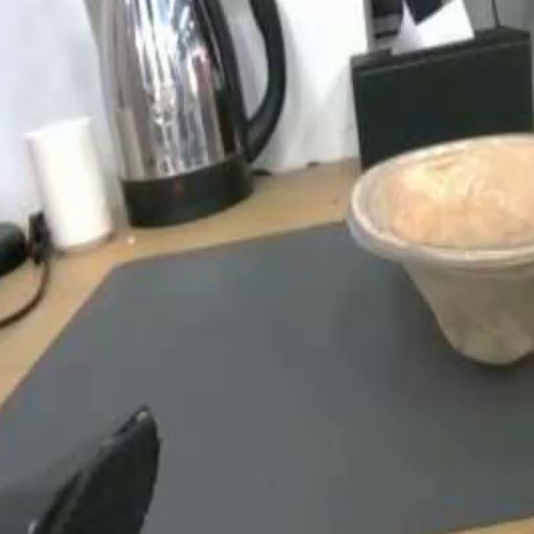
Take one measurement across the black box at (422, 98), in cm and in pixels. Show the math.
Real size ≈ 19.6 cm
Endpoints: (356, 112), (531, 77)
Size in pixels = √((531 - 356)² + (112 - 77)²) = 178 px
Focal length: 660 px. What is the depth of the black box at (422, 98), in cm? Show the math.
Distance = focal length × real size / size in pixels = 660 × 19.6 / 178 = 72.7 cm
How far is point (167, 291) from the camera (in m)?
0.54
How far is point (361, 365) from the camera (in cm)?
38.1
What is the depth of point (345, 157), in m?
0.85
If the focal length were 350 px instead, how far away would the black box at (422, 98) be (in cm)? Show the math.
Distance = focal length × real size / size in pixels = 350 × 19.6 / 178 = 38.5 cm
